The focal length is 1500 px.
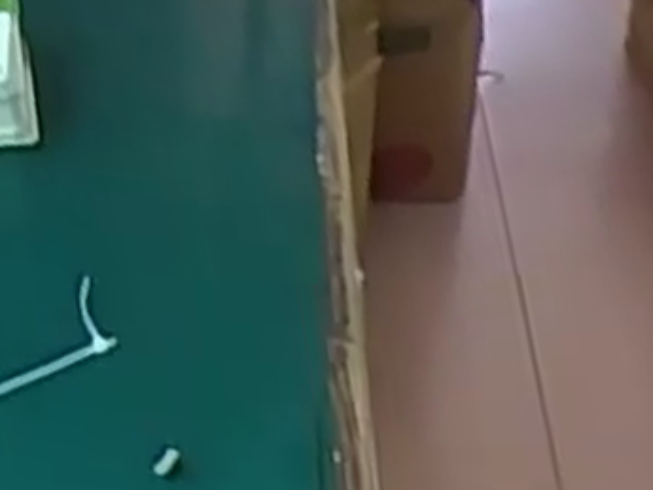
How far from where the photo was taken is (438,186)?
201.5 centimetres

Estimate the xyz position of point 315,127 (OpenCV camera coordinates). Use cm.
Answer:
(-0.5, -5.0, 64.2)

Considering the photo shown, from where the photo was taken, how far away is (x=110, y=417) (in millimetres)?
486

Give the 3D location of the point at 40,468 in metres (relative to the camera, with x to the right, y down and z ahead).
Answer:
(-0.089, 0.069, 0.462)

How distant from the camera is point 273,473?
0.468 meters

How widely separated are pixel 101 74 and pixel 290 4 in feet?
0.355

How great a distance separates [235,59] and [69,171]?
101 mm

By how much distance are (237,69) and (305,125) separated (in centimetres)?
5.9

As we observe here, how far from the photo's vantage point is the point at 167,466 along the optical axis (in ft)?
1.512

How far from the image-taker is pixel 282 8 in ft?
2.420

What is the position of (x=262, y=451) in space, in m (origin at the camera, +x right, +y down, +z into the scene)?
(-0.020, 0.066, 0.475)

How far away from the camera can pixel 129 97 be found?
669 mm

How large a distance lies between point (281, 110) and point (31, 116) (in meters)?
0.108

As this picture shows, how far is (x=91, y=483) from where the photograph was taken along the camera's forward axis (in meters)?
0.459

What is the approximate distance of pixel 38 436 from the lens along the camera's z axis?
0.476 m

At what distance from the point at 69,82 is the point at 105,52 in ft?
0.092

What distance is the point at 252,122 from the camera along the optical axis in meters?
0.655
